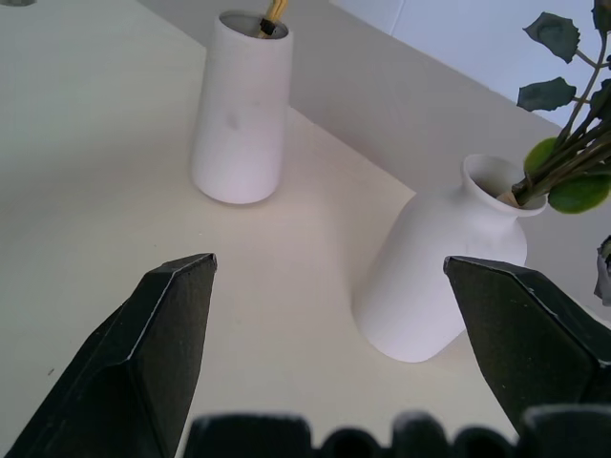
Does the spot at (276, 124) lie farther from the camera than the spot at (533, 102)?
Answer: Yes.
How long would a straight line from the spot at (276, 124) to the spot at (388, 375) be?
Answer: 204 millimeters.
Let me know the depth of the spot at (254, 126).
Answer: 282 millimeters.
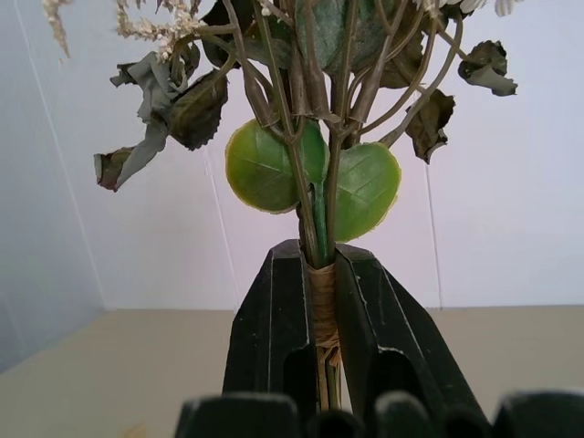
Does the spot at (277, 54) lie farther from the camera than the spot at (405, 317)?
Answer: Yes.
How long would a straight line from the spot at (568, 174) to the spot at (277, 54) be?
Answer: 578 millimeters.
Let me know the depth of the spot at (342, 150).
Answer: 96 millimeters.
